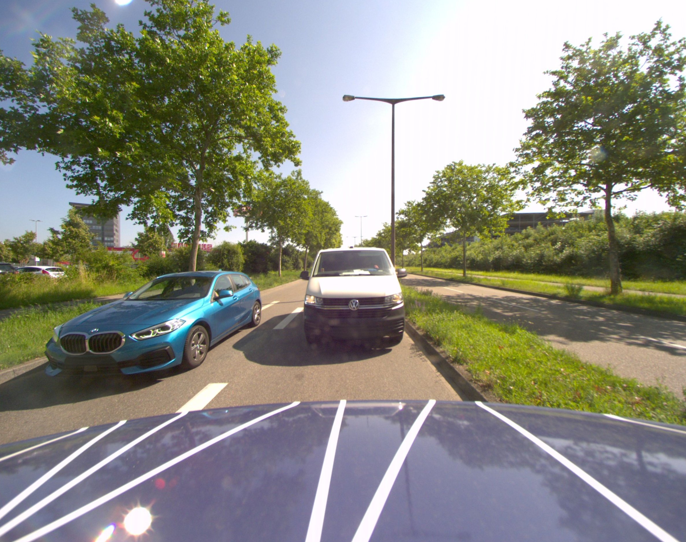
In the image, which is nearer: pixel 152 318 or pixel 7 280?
pixel 152 318

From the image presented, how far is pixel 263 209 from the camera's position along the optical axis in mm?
26109

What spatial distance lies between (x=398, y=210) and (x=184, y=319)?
40.3 meters

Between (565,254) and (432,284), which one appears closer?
(432,284)

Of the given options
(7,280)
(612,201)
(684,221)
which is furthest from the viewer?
(684,221)

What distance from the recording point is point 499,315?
28.4 feet

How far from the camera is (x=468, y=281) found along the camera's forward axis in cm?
2124

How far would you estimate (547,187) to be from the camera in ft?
46.8

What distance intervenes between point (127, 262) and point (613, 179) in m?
25.8

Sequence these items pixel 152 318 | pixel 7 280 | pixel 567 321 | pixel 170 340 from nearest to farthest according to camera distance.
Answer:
pixel 170 340, pixel 152 318, pixel 567 321, pixel 7 280

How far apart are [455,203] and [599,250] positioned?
12327mm

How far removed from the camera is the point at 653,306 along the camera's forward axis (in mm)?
9097

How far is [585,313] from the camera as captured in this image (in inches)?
365

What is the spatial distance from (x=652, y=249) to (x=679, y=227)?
2.63m

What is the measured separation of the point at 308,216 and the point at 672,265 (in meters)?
27.4

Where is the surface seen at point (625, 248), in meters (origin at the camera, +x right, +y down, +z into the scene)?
(22.87, -1.81, 21.30)

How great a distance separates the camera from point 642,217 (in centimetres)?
2281

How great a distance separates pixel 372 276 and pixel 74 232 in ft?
86.0

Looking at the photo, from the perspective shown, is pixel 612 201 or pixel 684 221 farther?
pixel 684 221

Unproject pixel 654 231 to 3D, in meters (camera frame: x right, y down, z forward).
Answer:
(24.53, -3.13, 20.70)

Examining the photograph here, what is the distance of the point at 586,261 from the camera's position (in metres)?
23.8

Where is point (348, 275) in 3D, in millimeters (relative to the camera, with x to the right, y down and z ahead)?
(132, 120, 6533)

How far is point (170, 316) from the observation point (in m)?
4.04
